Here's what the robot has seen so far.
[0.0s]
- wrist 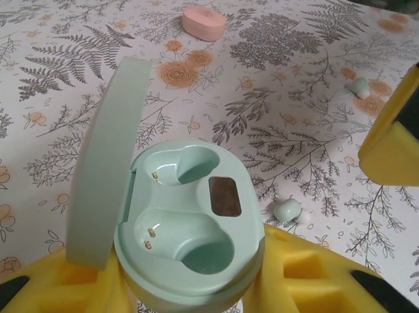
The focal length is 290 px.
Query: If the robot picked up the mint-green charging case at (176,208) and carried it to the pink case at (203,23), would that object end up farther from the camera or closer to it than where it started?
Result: farther
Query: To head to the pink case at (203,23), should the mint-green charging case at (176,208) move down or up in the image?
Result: up
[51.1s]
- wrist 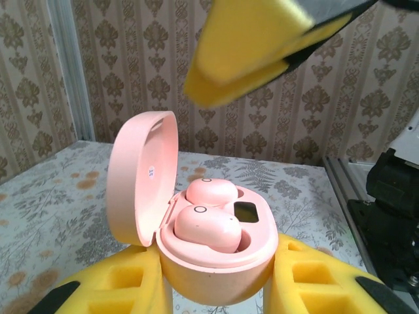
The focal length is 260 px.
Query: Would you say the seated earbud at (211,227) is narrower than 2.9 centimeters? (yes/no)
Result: yes
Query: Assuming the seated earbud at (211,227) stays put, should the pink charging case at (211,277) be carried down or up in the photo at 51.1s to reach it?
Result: up
